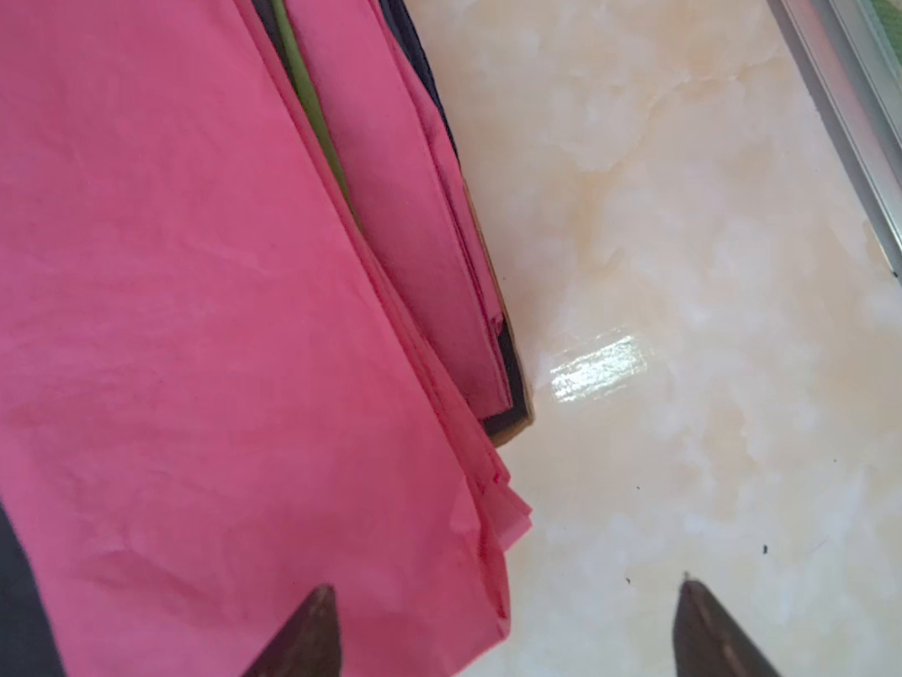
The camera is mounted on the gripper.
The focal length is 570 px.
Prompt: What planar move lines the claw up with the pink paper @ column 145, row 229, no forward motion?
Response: 8.2 cm to the left, then 4.1 cm up

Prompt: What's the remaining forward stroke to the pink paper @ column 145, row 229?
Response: 6.2 cm

